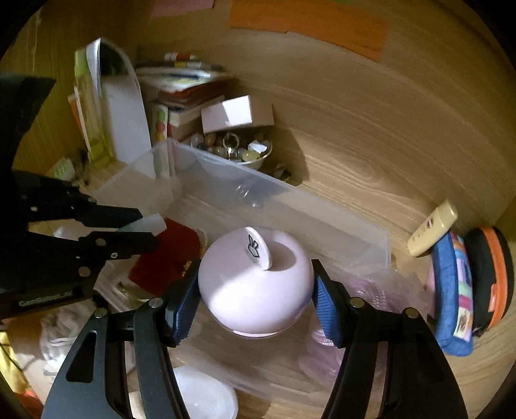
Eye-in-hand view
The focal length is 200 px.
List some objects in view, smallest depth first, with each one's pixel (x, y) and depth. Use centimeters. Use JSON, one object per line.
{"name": "white round lid", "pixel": [257, 281], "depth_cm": 8.1}
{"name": "book", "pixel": [168, 84], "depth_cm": 17.2}
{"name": "red pouch", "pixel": [180, 244], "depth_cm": 17.7}
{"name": "book", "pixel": [193, 95], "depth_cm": 19.6}
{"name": "white bowl", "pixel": [218, 167], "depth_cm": 19.6}
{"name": "book", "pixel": [156, 71], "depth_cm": 19.6}
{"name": "small white box", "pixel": [247, 111], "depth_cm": 19.9}
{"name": "book", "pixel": [177, 117], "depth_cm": 20.5}
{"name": "book", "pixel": [164, 67], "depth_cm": 20.5}
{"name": "book", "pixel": [180, 133], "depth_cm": 22.7}
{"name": "clear plastic bin", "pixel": [191, 187], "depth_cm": 24.2}

